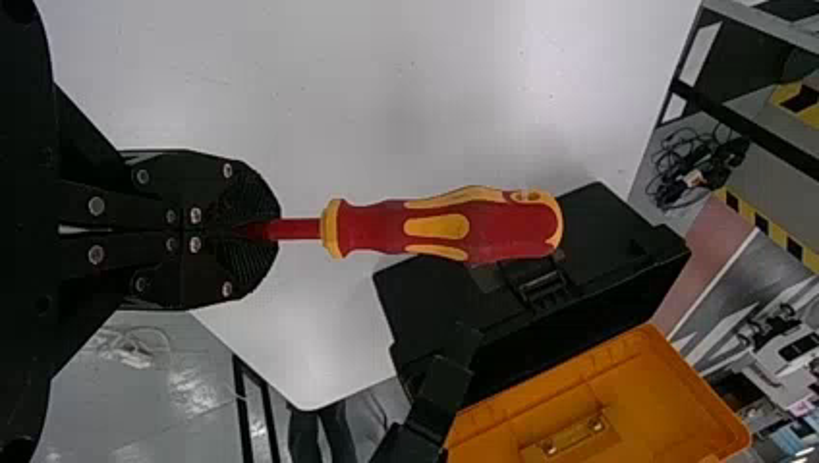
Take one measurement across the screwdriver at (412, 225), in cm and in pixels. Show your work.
Physical size ~ 12.9 cm
Opposite edges: (250, 225), (563, 225)
Size in the image = 563 - 250 = 313 px
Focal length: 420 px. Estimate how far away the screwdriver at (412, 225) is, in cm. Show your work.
Distance from the camera = focal length * physical size / size in the image = 420 * 12.9 / 313 = 17.3 cm
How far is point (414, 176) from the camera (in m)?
0.433
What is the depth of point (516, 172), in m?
0.490
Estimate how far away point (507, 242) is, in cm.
17.6
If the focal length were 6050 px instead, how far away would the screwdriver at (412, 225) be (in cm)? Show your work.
Distance from the camera = focal length * physical size / size in the image = 6050 * 12.9 / 313 = 249.3 cm
